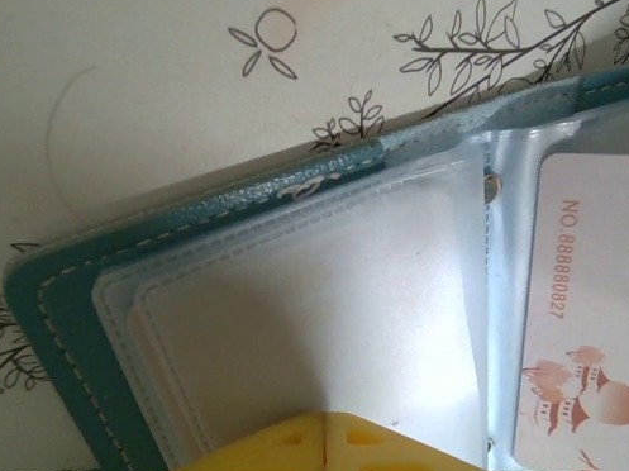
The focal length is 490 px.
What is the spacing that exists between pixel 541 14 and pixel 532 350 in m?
0.07

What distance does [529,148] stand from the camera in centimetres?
8.9

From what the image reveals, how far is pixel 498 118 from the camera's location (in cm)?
8.8

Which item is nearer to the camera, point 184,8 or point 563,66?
point 184,8

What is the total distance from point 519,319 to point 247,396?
5.9 cm

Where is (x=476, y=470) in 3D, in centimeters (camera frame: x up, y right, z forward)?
(-3.3, 2.3, 6.7)

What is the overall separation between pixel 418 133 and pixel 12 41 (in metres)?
0.06

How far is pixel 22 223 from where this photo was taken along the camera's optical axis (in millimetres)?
63

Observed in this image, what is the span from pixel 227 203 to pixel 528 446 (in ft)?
0.31

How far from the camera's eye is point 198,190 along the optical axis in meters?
0.07

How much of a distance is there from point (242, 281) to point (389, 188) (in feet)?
0.09

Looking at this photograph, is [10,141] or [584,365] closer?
[10,141]

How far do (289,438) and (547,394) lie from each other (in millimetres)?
62

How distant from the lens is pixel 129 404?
0.251 ft

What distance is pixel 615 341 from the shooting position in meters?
0.09

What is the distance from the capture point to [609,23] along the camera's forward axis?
9.6cm

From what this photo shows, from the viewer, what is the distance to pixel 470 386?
107 millimetres

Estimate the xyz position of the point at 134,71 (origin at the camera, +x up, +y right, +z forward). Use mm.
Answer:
(21, -23, 63)

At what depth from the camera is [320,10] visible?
71 mm

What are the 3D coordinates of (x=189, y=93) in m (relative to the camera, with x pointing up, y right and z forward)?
(0.019, -0.017, 0.067)
